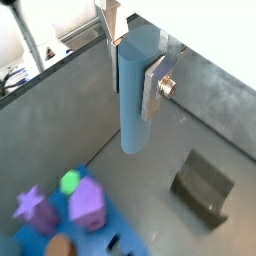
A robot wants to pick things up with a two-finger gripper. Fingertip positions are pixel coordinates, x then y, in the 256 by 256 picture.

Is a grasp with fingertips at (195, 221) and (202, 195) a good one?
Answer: Yes

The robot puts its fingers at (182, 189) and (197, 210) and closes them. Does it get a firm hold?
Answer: No

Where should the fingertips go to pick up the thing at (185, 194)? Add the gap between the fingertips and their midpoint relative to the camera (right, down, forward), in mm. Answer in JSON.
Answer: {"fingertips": [[187, 213], [197, 192]], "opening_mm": 51, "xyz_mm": [165, 134, 378]}

